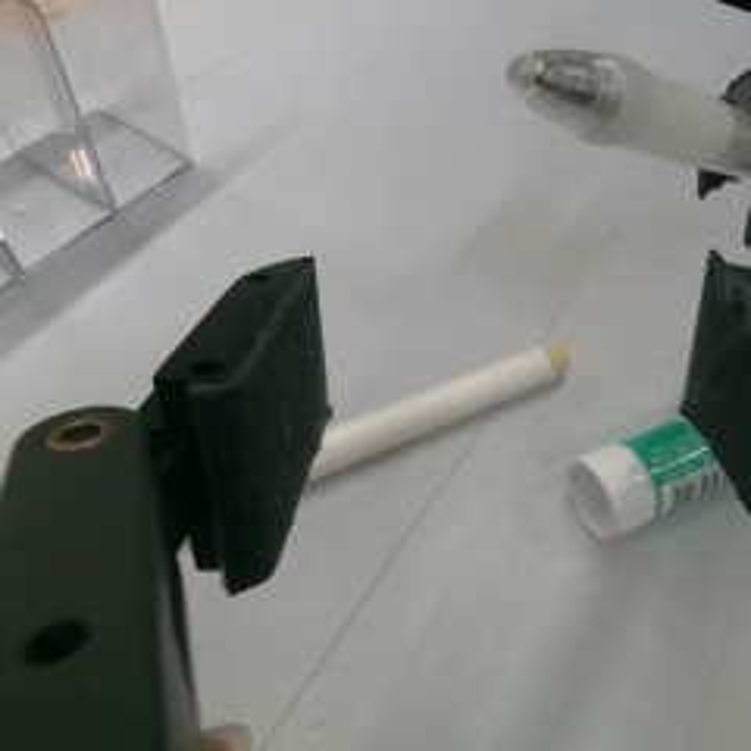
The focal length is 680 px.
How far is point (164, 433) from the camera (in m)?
0.080
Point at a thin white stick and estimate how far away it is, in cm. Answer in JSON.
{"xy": [442, 411], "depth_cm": 21.4}
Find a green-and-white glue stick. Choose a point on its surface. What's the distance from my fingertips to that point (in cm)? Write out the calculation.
Where the fingertips would meet: at (493, 346), depth ≈ 10.8 cm
Green-and-white glue stick: at (655, 470), depth ≈ 19.2 cm
Ahead = object depth - fingertip depth = 19.2 - 10.8 = 8.4 cm
Right of the fingertips ≈ 5.0 cm
Down from the fingertips ≈ 3.1 cm
Total distance = √(ahead² + right² + down²) = √(8.4² + 5.0² + 3.1²) = 10.3 cm
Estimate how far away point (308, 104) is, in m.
0.315
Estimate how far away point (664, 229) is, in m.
0.291
